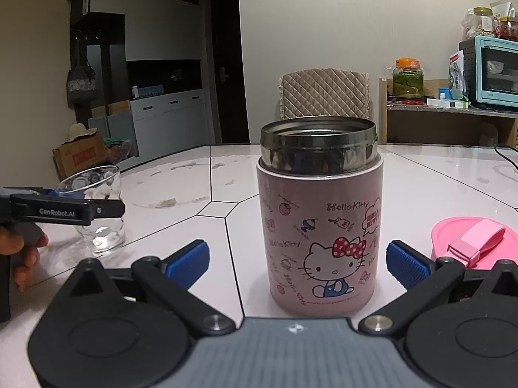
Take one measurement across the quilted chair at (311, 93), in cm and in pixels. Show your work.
Actual span ≈ 42.4 cm
Edges: (279, 93), (369, 93)
Span in pixels = 369 - 279 = 90 px
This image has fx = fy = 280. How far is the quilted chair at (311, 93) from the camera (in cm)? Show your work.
Distance = focal length × actual span / span in pixels = 280 × 42.4 / 90 = 131.9 cm
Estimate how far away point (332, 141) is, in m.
0.15
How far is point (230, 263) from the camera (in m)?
0.25
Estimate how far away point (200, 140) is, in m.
2.93
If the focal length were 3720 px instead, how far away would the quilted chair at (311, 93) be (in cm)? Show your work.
Distance = focal length × actual span / span in pixels = 3720 × 42.4 / 90 = 1752.5 cm
